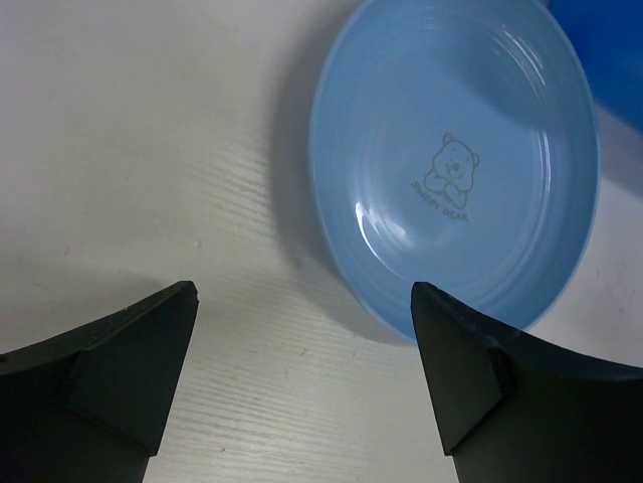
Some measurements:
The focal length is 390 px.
- Which of the spot at column 255, row 361 and the spot at column 75, row 407 is at the front, depth-wise? Reply in plain English.
- The spot at column 75, row 407 is closer.
- hey which is further back, the spot at column 357, row 359 or the spot at column 566, row 298
Reply in plain English.
- That would be the spot at column 566, row 298.
- Can you tell how far the spot at column 479, row 18 is from the camera? Reply in plain English.
- It's 21.2cm away.
- Find the distance between the spot at column 258, row 366 and the camera. Reply in plain English.
- That's 18.7cm.
